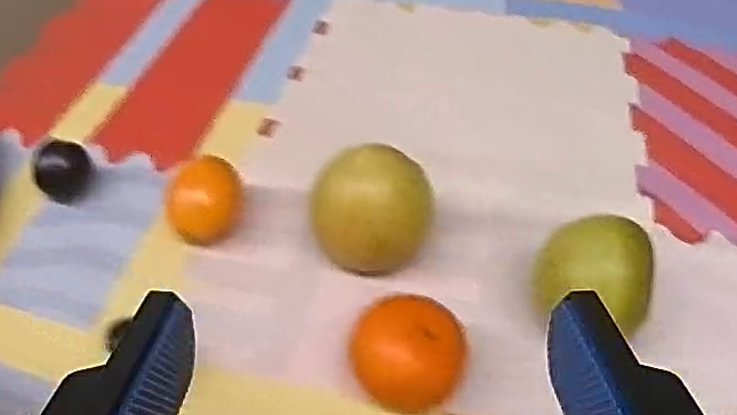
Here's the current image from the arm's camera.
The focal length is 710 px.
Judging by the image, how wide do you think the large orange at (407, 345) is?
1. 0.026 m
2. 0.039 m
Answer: 2
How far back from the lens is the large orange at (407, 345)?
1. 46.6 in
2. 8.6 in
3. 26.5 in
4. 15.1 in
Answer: 2
